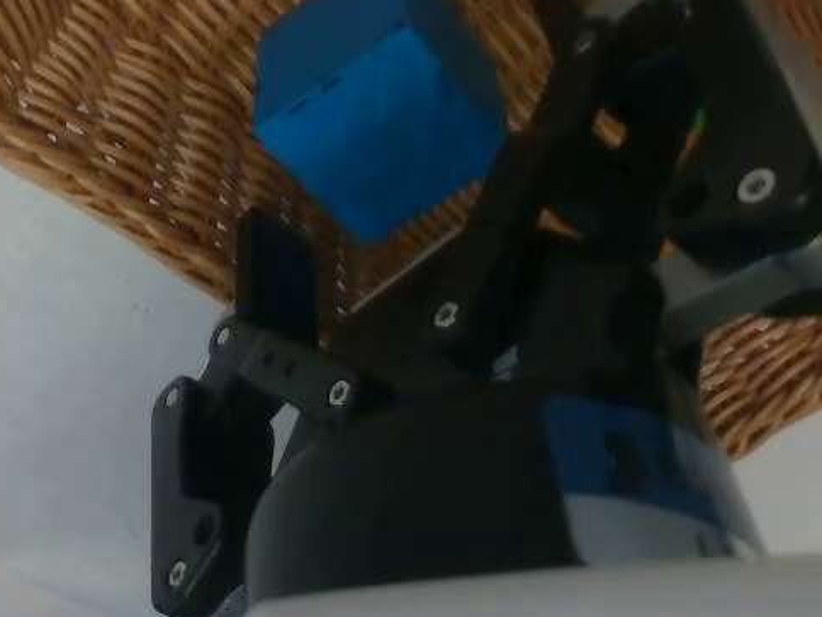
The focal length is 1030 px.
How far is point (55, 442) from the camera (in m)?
0.449
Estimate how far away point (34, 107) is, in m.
0.274
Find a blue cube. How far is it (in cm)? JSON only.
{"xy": [377, 94], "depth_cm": 25.6}
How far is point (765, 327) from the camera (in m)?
0.348
